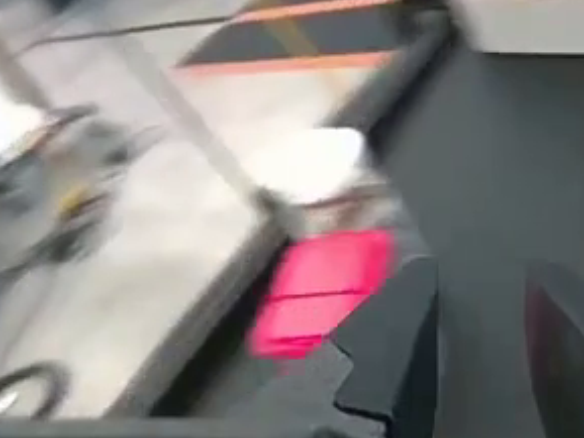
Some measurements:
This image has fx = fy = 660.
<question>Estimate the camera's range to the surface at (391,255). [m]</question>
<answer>0.30 m</answer>
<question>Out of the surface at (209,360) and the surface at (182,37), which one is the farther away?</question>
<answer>the surface at (182,37)</answer>
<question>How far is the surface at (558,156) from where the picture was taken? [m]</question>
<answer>0.40 m</answer>
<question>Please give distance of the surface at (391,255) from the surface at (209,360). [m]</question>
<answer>0.16 m</answer>
